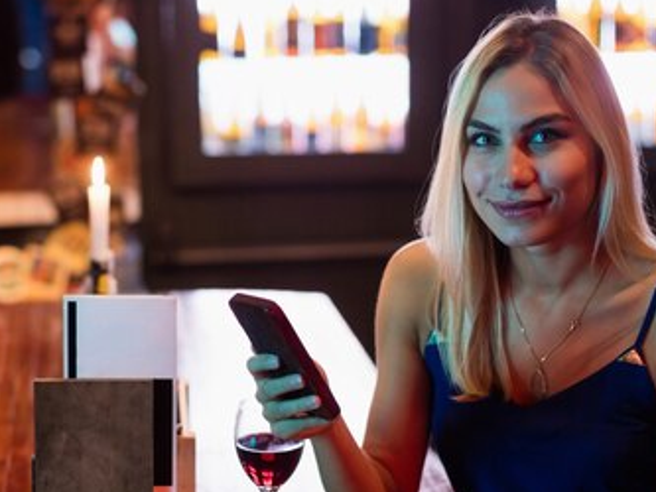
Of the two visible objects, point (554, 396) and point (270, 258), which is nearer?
point (554, 396)

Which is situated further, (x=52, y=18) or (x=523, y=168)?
(x=52, y=18)

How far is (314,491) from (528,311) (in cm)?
43

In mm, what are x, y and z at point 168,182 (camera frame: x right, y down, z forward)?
(-499, -200, 5148)

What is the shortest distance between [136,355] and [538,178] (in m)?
0.58

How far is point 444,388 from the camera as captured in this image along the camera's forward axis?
7.69 ft

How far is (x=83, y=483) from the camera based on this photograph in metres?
2.08

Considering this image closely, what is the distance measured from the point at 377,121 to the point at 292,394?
10.8ft

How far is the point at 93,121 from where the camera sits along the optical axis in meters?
5.39

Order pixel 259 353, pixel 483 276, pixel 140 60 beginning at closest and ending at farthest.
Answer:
pixel 259 353, pixel 483 276, pixel 140 60

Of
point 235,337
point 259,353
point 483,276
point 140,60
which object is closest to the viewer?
point 259,353

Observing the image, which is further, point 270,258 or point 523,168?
point 270,258

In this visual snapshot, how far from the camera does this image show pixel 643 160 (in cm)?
505

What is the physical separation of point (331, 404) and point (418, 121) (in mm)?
3298

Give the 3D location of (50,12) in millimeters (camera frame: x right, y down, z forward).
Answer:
(-973, -818, 5772)

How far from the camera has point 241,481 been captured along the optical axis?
2.53 m

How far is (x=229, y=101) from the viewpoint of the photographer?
514 cm

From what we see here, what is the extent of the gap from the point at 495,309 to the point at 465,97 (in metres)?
0.31

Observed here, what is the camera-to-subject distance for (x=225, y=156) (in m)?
5.14

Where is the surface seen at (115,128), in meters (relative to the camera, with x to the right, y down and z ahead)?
(-0.70, -0.39, 5.45)

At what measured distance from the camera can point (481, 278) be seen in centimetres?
236

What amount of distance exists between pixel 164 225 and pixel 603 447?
308cm

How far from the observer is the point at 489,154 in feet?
7.39
